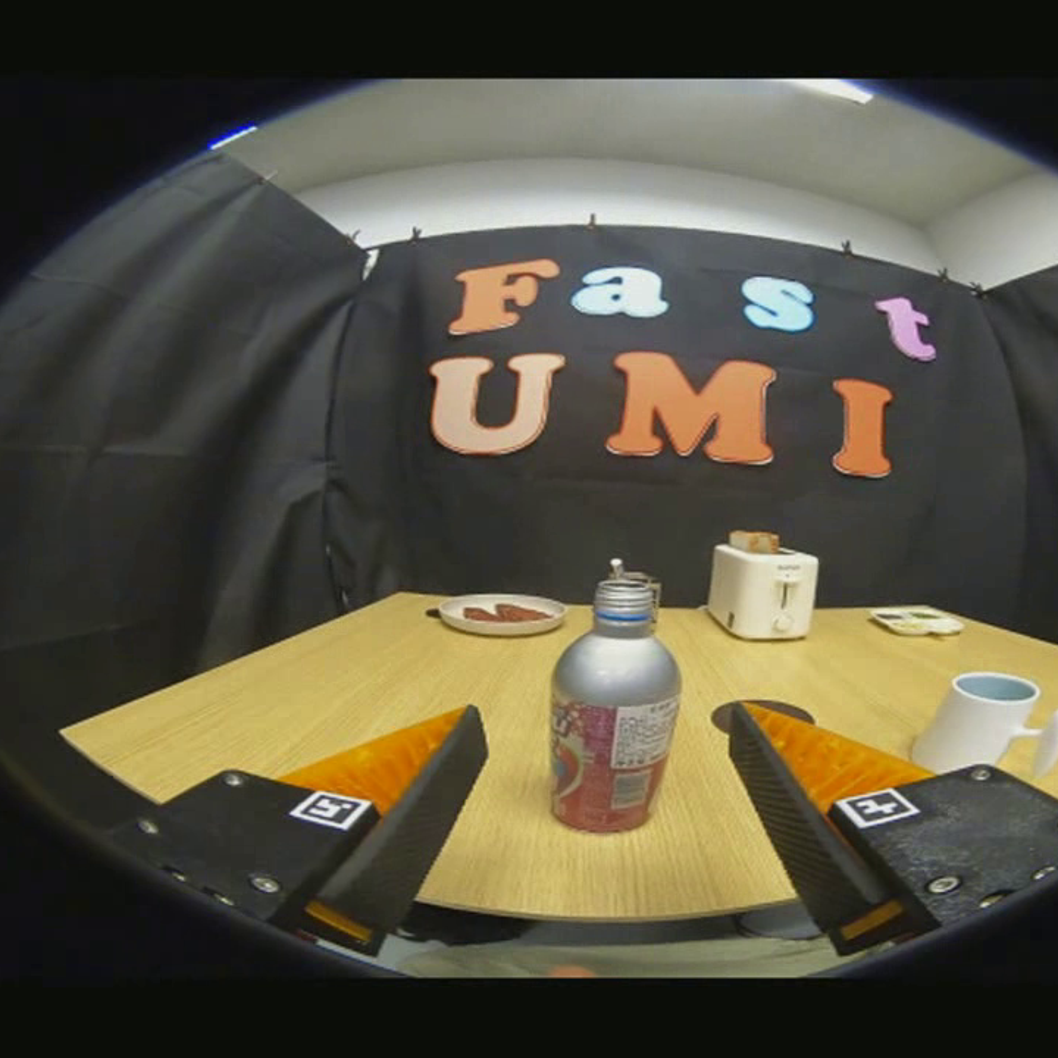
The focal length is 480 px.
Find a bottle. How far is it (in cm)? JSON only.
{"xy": [614, 709], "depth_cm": 21.8}
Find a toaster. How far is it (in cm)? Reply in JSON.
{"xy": [763, 589], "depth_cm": 63.2}
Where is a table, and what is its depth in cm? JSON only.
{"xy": [348, 684], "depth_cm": 45.8}
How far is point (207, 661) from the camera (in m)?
0.673
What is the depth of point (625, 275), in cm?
84.0
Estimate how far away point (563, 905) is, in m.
0.166
